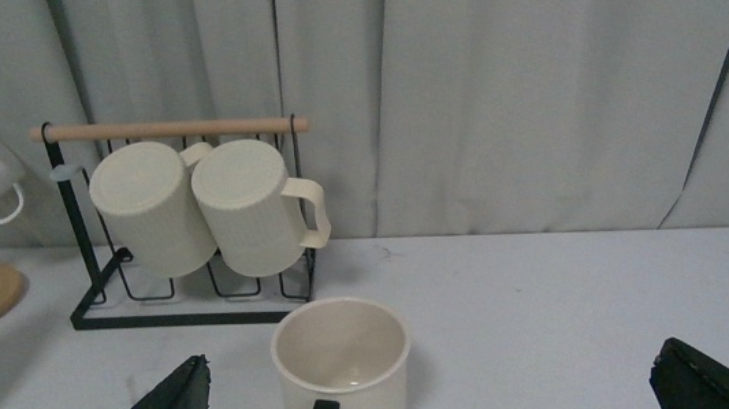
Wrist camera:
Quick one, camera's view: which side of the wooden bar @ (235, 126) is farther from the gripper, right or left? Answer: left
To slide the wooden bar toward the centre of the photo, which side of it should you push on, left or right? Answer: left
